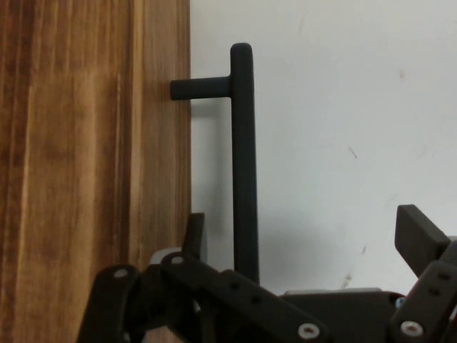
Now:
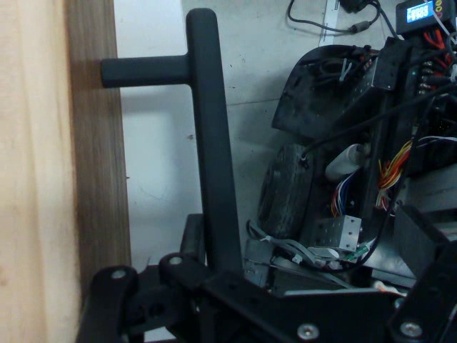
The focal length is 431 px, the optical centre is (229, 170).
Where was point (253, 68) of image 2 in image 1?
out of view
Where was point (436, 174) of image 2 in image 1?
out of view
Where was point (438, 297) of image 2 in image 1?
on the gripper
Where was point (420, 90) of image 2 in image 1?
out of view
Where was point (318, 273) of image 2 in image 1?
out of view
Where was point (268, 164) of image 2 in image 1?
out of view
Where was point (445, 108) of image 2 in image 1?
out of view
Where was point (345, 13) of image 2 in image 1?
out of view
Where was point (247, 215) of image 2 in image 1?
out of view
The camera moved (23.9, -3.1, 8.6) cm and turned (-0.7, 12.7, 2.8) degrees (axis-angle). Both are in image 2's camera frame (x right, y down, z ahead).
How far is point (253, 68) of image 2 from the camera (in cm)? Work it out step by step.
Same point in image 1: out of view, so can't triangulate
Depth ≈ 80.2 cm
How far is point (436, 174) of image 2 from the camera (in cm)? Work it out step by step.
Same point in image 1: out of view, so can't triangulate
Depth ≈ 50.0 cm
